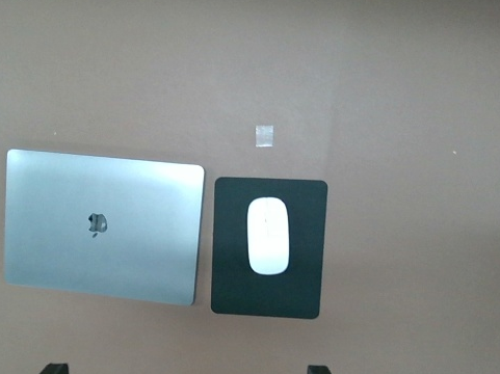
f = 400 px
> Please work out how wide the mouse located at <267, 236> is.
0.060 meters, roughly.
> how long the mouse located at <267, 236> in real life
0.114 meters or so.
> What's the mat located at <232, 281>'s width?
Maybe 0.163 meters.
